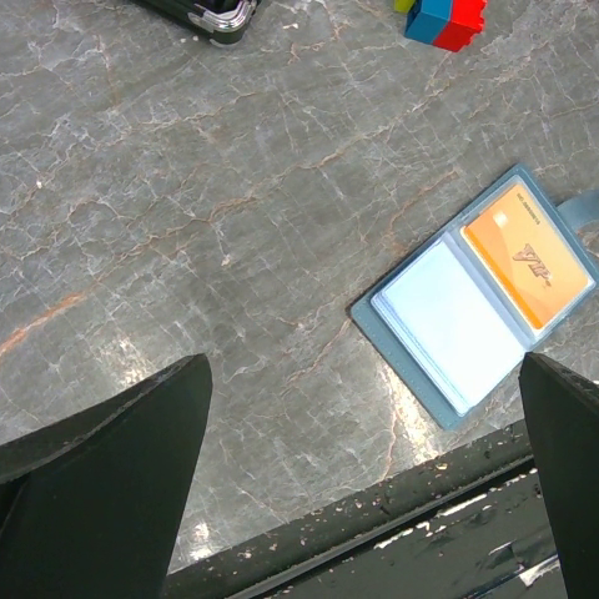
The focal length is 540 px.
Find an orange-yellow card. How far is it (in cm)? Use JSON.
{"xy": [512, 236], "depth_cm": 35.7}
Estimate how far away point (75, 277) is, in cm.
29.5
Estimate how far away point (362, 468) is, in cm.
33.6
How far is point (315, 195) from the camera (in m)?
0.332
